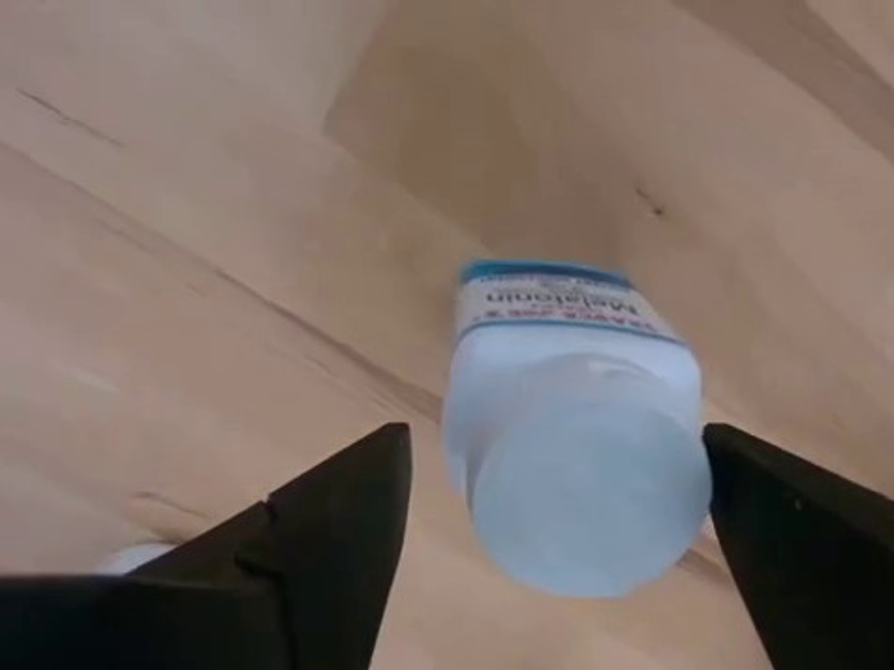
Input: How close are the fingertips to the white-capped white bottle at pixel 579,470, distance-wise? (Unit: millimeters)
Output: 17 mm.
